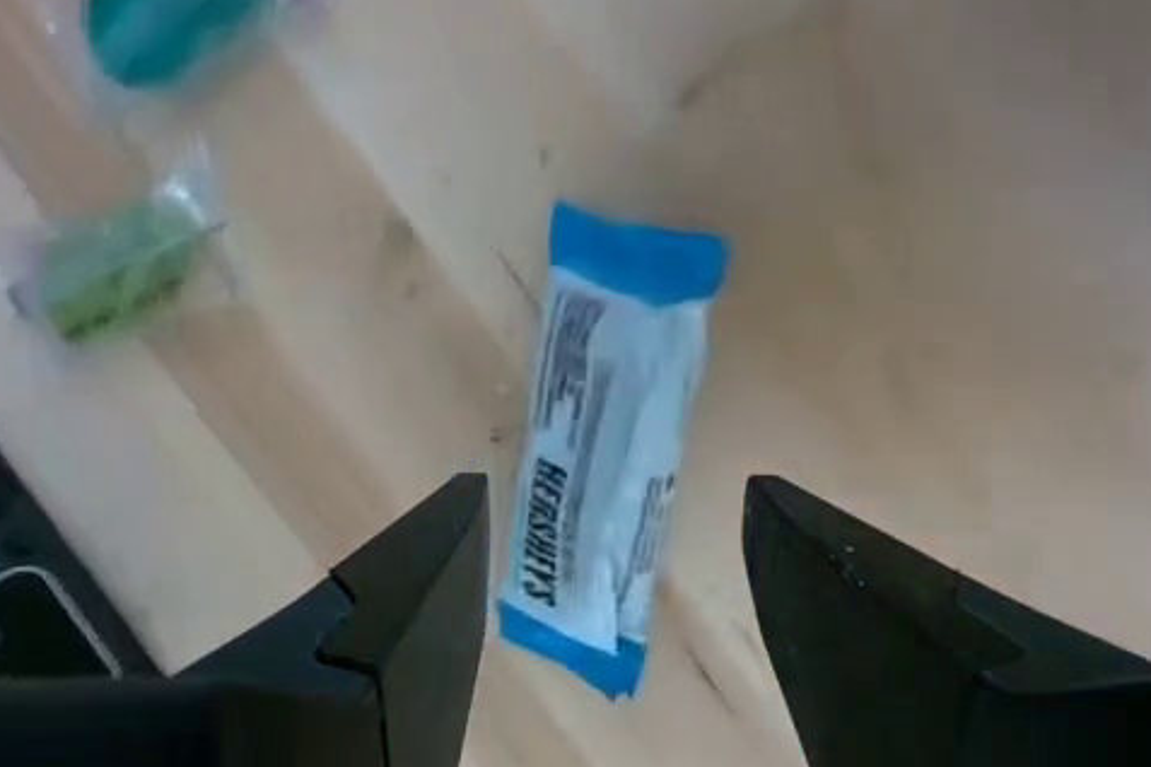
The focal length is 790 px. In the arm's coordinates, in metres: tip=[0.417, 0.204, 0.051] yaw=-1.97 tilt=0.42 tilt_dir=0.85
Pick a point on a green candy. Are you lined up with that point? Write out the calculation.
Green candy: pixel (112, 273)
Going straight down, the gripper lands at: (711, 435)
Gap right in the picture: about -0.139 m
Gap up in the picture: about 0.026 m
Picture right, in the arm's axes = (cos(yaw), sin(yaw)) = (cos(-1.97), sin(-1.97)) = (-0.389, -0.921)
Picture up, in the arm's axes = (-sin(yaw), cos(yaw)) = (0.921, -0.389)
Move = gap right * picture right + gap up * picture up = -0.139 * (-0.389, -0.921) + 0.026 * (0.921, -0.389) = (0.078, 0.118) m
New position = tip + move = (0.417, 0.204) + (0.078, 0.118) = (0.495, 0.322) m
Length of the move = sqrt(0.078^2 + 0.118^2) = 0.141 m
Lined up (within 0.02 m)? 0.141 >= 0.02, so no
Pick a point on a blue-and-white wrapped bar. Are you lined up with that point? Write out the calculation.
Blue-and-white wrapped bar: pixel (604, 449)
Going straight down, the gripper lands at: (711, 435)
Gap right in the picture: about -0.016 m
Gap up in the picture: about 0.000 m
Picture right, in the arm's axes = (cos(yaw), sin(yaw)) = (cos(-1.97), sin(-1.97)) = (-0.389, -0.921)
Picture up, in the arm's axes = (-sin(yaw), cos(yaw)) = (0.921, -0.389)
Move = gap right * picture right + gap up * picture up = -0.016 * (-0.389, -0.921) + 0.000 * (0.921, -0.389) = (0.006, 0.015) m
New position = tip + move = (0.417, 0.204) + (0.006, 0.015) = (0.423, 0.219) m
Length of the move = sqrt(0.006^2 + 0.015^2) = 0.016 m
Lined up (within 0.02 m)? 0.016 < 0.02, so yes
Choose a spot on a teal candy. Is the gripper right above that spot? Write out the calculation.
Teal candy: pixel (177, 13)
Going straight down, the gripper lands at: (711, 435)
Gap right in the picture: about -0.111 m
Gap up in the picture: about 0.081 m
Picture right, in the arm's axes = (cos(yaw), sin(yaw)) = (cos(-1.97), sin(-1.97)) = (-0.389, -0.921)
Picture up, in the arm's axes = (-sin(yaw), cos(yaw)) = (0.921, -0.389)
Move = gap right * picture right + gap up * picture up = -0.111 * (-0.389, -0.921) + 0.081 * (0.921, -0.389) = (0.118, 0.071) m
New position = tip + move = (0.417, 0.204) + (0.118, 0.071) = (0.535, 0.275) m
Length of the move = sqrt(0.118^2 + 0.071^2) = 0.138 m
Lined up (within 0.02 m)? 0.138 >= 0.02, so no
